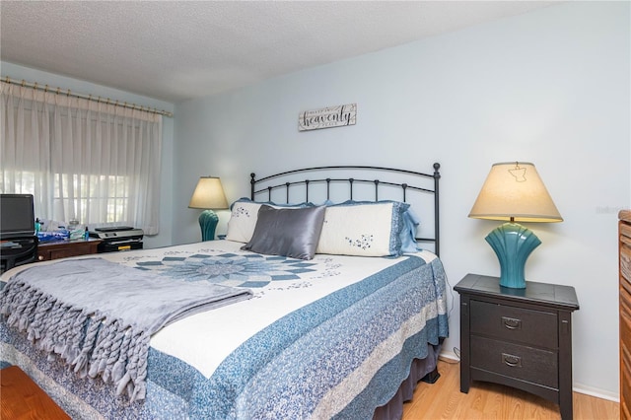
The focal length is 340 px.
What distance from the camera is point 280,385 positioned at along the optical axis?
0.86 m

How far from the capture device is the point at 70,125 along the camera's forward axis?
331cm

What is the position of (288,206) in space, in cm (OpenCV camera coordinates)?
(-22, -3, 277)

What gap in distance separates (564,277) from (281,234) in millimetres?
1733

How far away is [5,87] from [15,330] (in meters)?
2.44

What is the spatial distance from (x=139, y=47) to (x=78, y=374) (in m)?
2.48

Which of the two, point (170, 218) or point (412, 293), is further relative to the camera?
point (170, 218)

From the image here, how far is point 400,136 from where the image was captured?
259 cm

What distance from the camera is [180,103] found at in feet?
13.7

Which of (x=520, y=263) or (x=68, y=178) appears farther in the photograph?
(x=68, y=178)

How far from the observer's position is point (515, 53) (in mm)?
2178

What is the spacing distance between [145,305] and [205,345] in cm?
32

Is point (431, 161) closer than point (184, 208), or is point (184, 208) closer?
point (431, 161)

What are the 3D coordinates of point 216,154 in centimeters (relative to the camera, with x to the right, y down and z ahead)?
(-110, -62, 380)

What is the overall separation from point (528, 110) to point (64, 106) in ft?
12.8

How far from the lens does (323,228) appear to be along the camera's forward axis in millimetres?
2363

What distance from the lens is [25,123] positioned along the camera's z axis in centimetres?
306

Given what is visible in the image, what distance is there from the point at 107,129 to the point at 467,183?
3.50 m

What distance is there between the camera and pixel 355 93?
2.81 metres

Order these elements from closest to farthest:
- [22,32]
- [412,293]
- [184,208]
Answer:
[412,293], [22,32], [184,208]

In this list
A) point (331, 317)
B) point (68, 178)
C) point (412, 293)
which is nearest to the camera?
point (331, 317)

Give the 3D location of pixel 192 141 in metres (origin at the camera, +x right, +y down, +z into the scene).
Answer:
(-1.44, -0.81, 4.04)

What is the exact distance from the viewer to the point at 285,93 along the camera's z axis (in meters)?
3.23
